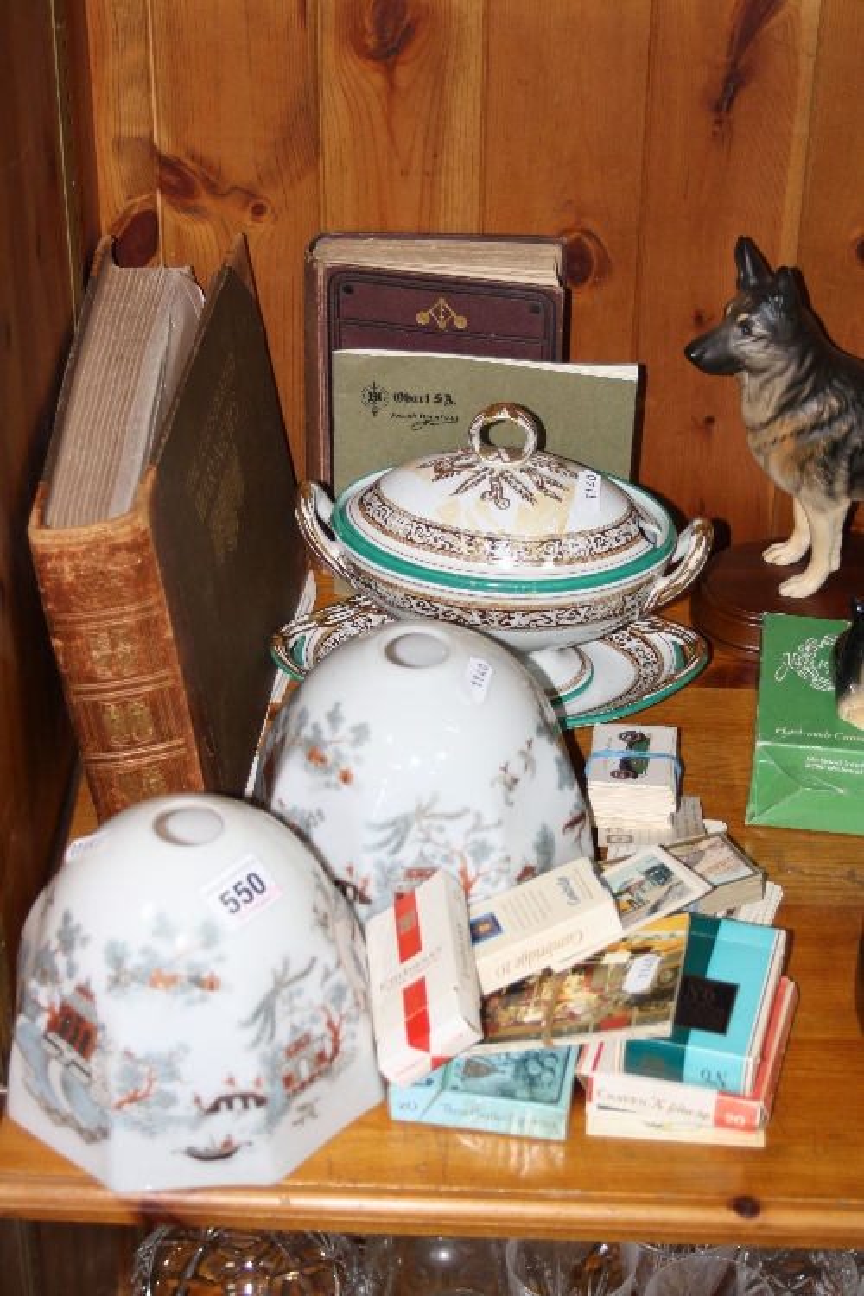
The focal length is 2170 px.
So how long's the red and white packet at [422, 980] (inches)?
3.2 inches
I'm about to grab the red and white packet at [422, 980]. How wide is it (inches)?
1.6 inches
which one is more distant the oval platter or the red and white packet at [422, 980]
the oval platter
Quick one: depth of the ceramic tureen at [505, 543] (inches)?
39.3 inches
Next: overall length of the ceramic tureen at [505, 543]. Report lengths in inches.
7.4 inches
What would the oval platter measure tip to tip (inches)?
8.3 inches
